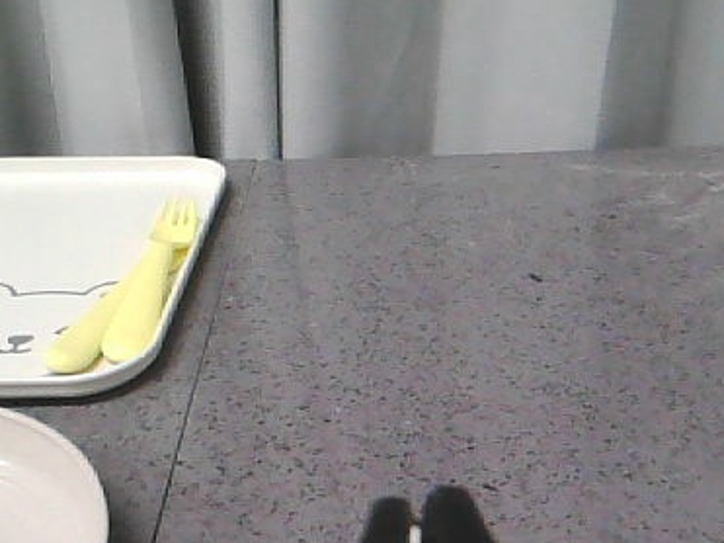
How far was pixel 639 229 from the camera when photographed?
57.2 centimetres

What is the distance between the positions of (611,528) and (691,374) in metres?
0.116

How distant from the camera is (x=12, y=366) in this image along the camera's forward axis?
0.452 m

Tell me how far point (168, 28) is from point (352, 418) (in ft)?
1.180

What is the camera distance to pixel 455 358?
1.478ft

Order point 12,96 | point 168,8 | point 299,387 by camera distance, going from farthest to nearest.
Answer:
point 12,96 → point 168,8 → point 299,387

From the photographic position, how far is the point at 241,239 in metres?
0.573

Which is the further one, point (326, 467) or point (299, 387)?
point (299, 387)

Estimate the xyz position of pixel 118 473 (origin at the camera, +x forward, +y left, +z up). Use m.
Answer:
(0.386, 0.096, -0.080)

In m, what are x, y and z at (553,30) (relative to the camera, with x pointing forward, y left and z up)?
(0.661, -0.132, 0.165)

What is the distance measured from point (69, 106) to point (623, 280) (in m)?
0.405

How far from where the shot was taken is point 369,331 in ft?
1.558

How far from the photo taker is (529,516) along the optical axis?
13.85 inches

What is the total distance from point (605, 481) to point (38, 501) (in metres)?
0.212

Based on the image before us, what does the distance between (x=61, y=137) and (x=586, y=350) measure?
43.0 centimetres

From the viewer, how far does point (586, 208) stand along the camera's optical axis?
60.0 cm

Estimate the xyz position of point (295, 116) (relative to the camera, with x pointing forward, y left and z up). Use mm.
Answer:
(685, 46, 109)

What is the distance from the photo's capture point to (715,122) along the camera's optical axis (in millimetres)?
709

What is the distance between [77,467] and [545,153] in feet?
1.454

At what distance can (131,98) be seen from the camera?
673 mm

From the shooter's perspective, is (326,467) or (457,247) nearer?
(326,467)

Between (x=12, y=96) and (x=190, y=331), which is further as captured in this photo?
(x=12, y=96)

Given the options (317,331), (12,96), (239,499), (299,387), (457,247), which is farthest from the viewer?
(12,96)
